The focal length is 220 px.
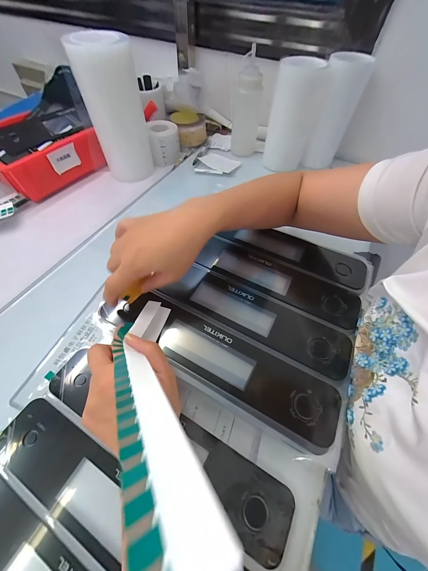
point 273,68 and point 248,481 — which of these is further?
point 273,68

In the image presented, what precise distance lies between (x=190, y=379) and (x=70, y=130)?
0.611 m

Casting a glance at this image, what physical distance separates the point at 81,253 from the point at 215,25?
25.69 inches

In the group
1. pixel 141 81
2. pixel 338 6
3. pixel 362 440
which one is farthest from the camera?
pixel 141 81

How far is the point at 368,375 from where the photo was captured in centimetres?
22.5

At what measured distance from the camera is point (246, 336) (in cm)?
28.0

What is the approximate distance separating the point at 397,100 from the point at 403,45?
0.337 ft

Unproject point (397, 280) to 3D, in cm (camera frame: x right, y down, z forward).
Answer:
(16.9, -0.5, 19.9)

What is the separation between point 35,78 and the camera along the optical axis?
88.2 cm

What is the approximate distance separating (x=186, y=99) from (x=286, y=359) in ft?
2.323

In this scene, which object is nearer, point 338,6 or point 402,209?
point 402,209

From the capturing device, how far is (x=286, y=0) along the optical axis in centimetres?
44.2

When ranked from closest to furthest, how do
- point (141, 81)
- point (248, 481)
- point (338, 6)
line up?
point (248, 481) < point (338, 6) < point (141, 81)

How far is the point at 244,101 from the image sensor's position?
532 millimetres

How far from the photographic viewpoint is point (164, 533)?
0.190 feet

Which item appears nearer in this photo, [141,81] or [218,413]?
[218,413]

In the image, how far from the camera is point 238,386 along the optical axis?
0.251 meters

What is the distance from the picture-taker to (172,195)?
1.737 ft

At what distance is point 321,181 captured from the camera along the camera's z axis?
11.05 inches

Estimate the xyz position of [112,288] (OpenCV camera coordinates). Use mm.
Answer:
(-115, 3, 245)

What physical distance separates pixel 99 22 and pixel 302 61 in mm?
722

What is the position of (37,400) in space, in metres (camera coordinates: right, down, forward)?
(-0.219, 0.143, 0.269)

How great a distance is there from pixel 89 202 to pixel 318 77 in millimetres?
546
